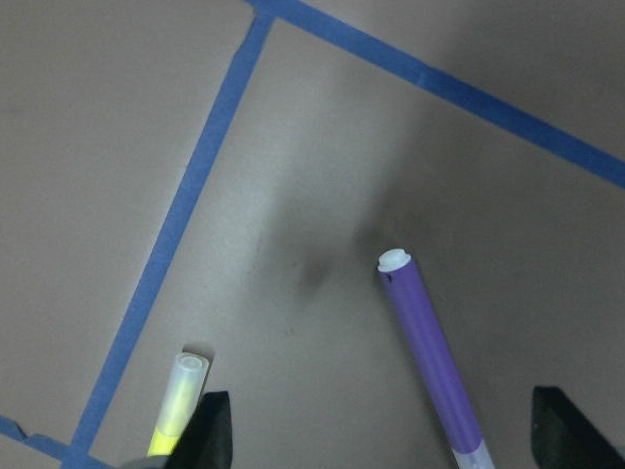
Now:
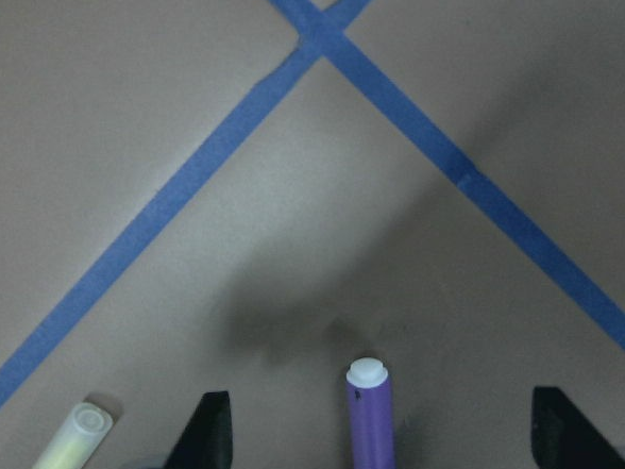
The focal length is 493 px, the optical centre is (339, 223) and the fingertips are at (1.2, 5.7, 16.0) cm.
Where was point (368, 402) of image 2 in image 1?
[399, 281]
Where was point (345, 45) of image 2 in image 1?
[291, 2]
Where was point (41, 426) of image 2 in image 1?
[156, 382]
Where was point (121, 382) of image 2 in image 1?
[206, 329]
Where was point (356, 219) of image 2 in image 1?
[346, 139]
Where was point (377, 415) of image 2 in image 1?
[412, 289]
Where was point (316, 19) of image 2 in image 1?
out of view
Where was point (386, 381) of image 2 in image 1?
[410, 262]
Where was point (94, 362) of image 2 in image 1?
[180, 318]
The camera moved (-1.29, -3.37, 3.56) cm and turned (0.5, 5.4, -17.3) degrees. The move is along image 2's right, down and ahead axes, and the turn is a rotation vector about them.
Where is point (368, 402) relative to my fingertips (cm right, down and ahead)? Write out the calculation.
Same point in image 1: (399, 281)
Lens distortion: small
Corrected for the turn = (399, 281) rotated by (-0.5, -5.4, 17.3) degrees = (333, 293)
Shift in y = 293 - 402 = -109 px
Pixels from centre = 293 - 223 = 70 px
Depth = (focal length · move down - pixels from centre · move ahead) / shift = (493 · (-3.37) - 70 · 3.56) / (-109) = (-1661.41 - 249.2) / (-109) = -1910.61 / (-109) = 17.5 cm
Right of the camera = (x - centre x) · depth / focal length = (368 - 339) · 17.5 / 493 = 1.0 cm
Down from the camera = (y - centre y) · depth / focal length = (402 - 223) · 17.5 / 493 = 6.4 cm
From the fingertips = (right, down, depth) - fingertips = (1.0, 6.4, 17.5) - (1.2, 5.7, 16.0) = (-0.2, 0.7, 1.5) cm
Would the fingertips close on that exact spot? maybe
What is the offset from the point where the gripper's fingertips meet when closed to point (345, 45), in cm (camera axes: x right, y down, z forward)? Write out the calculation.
Same point in image 1: (291, 2)
Lens distortion: small
Corrected for the turn = (291, 2) rotated by (-0.5, -5.4, 17.3) degrees = (312, -6)
Shift in y = -6 - 45 = -51 px
Pixels from centre = -6 - 223 = -229 px
Depth = (focal length · move down - pixels from centre · move ahead) / shift = (493 · (-3.37) - (-229) · 3.56) / (-51) = (-1661.41 - (-815.24)) / (-51) = -846.17 / (-51) = 16.6 cm
Right of the camera = (x - centre x) · depth / focal length = (345 - 339) · 16.6 / 493 = 0.2 cm
Down from the camera = (y - centre y) · depth / focal length = (45 - 223) · 16.6 / 493 = -6.0 cm
From the fingertips = (right, down, depth) - fingertips = (0.2, -6.0, 16.6) - (1.2, 5.7, 16.0) = (-1.0, -11.7, 0.6) cm
Would the fingertips close on that exact spot? no
